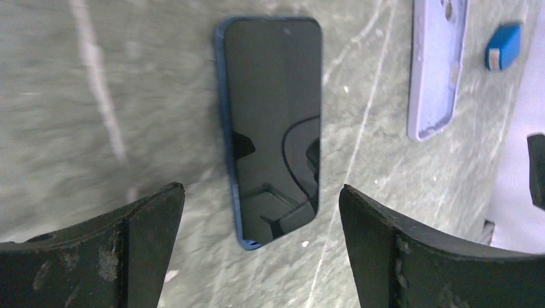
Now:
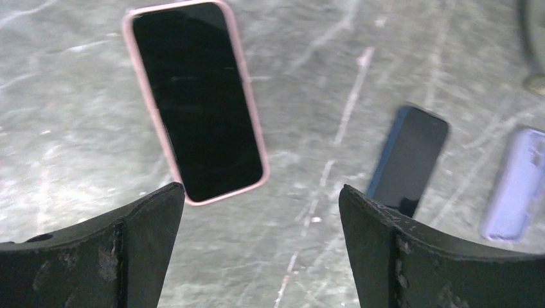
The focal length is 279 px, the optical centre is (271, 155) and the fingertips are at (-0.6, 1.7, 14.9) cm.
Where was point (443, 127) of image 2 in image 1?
[309, 28]
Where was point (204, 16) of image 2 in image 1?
out of view
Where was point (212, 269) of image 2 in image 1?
out of view
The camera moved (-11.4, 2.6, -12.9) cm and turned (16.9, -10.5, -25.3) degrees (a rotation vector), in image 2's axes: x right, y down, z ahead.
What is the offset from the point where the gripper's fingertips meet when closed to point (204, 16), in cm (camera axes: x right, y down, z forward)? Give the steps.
In image 1: out of view, so can't triangulate
Depth by eye ≈ 20.0 cm
Right of the camera ≈ -4.9 cm
Down from the camera ≈ -10.1 cm
From the fingertips = (right, down, depth) - fingertips = (-4.9, -10.1, 20.0) - (-0.6, 1.7, 14.9) = (-4.3, -11.8, 5.1) cm
Between the fingers? no
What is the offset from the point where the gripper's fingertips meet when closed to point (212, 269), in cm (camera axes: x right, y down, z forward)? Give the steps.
In image 1: out of view, so can't triangulate
Depth by eye ≈ 25.7 cm
Right of the camera = (x - centre x) * depth / focal length = (212 - 271) * 25.7 / 279 = -5.4 cm
Down from the camera = (y - centre y) * depth / focal length = (269 - 155) * 25.7 / 279 = 10.5 cm
From the fingertips = (right, down, depth) - fingertips = (-5.4, 10.5, 25.7) - (-0.6, 1.7, 14.9) = (-4.8, 8.8, 10.8) cm
Between the fingers? no
